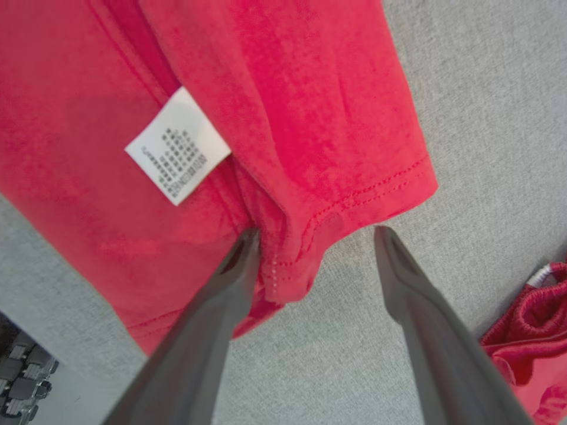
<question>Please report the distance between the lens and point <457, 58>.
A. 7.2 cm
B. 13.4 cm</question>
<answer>B</answer>
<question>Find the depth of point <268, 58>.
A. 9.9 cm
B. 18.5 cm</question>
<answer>A</answer>
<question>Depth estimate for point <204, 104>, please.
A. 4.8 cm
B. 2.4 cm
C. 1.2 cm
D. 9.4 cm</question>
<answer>D</answer>
